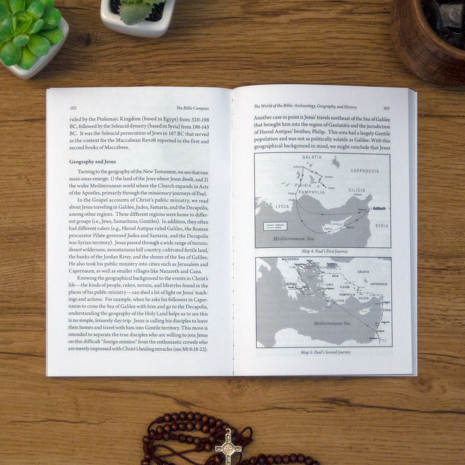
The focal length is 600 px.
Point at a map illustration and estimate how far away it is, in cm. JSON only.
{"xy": [323, 302], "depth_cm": 45.0}
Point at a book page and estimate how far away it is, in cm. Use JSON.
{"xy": [323, 231], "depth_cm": 45.0}
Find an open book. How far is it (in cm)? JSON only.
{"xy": [230, 230], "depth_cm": 45.1}
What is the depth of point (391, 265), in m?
0.452
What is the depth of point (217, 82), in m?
0.455
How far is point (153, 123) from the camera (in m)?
0.450
